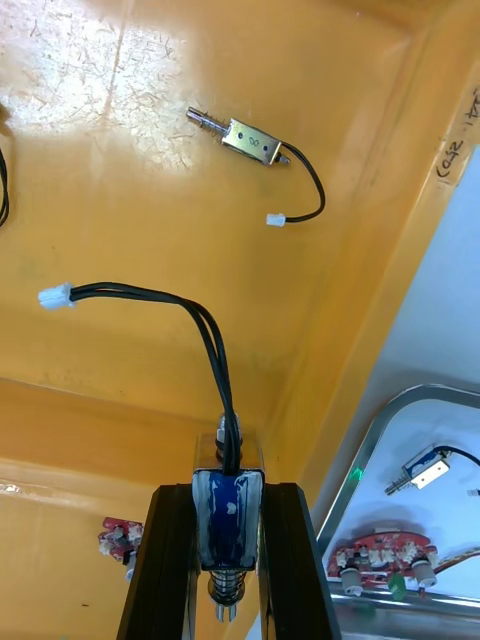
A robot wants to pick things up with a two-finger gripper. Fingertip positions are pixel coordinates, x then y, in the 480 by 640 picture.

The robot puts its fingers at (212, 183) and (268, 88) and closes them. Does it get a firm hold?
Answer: Yes

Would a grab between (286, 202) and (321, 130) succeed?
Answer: No

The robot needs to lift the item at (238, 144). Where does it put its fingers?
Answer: [[225, 169], [250, 105]]

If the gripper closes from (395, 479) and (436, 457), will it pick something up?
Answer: No

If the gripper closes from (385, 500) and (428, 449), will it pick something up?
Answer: No

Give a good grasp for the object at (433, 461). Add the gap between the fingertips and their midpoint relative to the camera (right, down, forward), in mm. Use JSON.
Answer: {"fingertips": [[391, 455], [453, 471]], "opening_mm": 57, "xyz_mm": [153, 122, 310]}

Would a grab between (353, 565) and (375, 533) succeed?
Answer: No

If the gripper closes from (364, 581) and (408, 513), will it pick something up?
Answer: Yes

